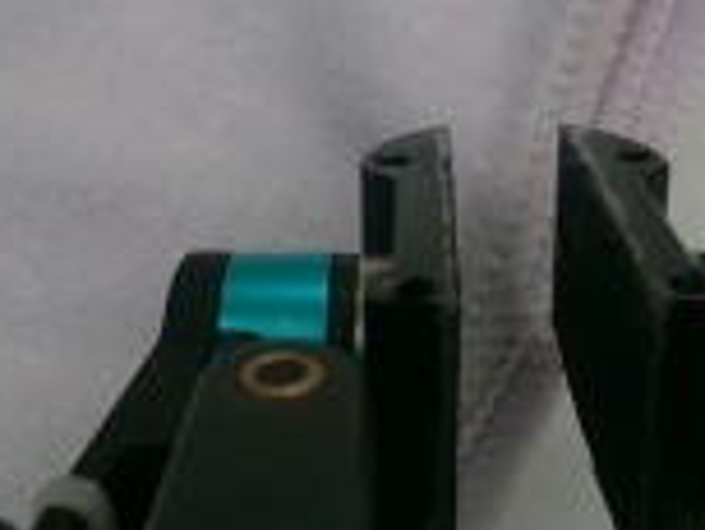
Can you tell how far the spot at column 693, row 76 is from the camera? Answer: Looks like 14.0 centimeters.
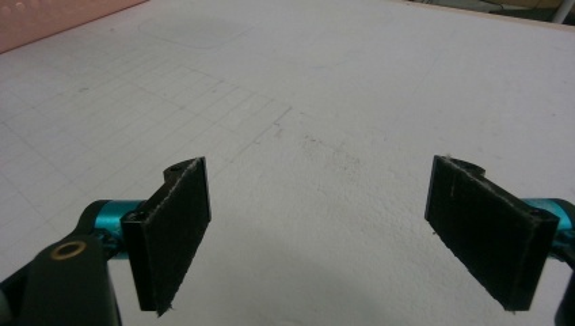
Can you tell how far the spot at column 101, row 241 is from the camera? Answer: Looks like 6.2 centimeters.
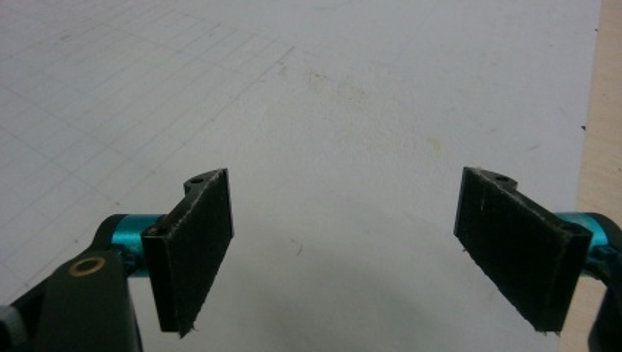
Can you tell how far the spot at column 558, row 235 is from the camera? Answer: Looks like 6.3 centimeters.
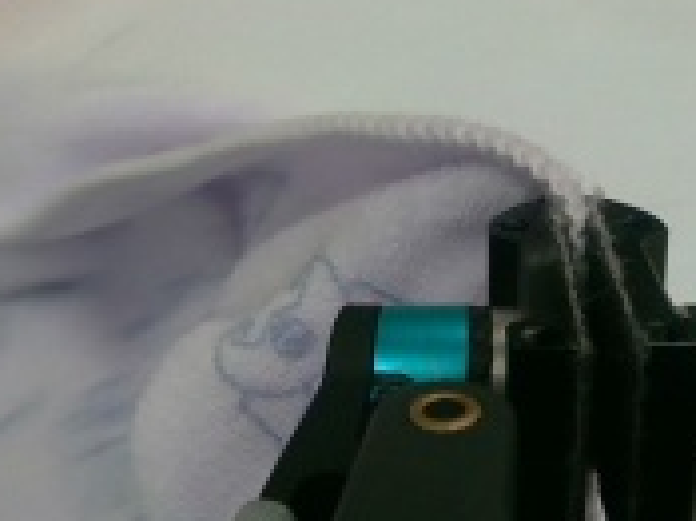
Can you tell how far the spot at column 367, row 113 is from the camera? Answer: Looks like 29.1 centimeters.
